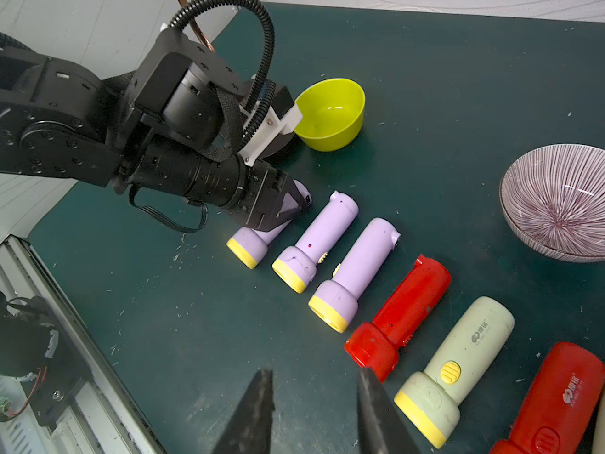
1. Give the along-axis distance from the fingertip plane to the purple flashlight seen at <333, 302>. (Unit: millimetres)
That'd be 178 mm.
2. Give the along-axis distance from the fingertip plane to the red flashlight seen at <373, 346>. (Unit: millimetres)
That'd be 139 mm.
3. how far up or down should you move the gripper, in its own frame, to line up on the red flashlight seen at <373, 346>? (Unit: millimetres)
In the gripper frame, the vertical correction needed to align with the red flashlight seen at <373, 346> is 142 mm down.
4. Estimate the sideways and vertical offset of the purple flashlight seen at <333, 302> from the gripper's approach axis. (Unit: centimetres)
It's 2.3 cm right and 12.9 cm down in the gripper's frame.
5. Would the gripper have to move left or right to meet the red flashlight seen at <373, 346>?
Right.
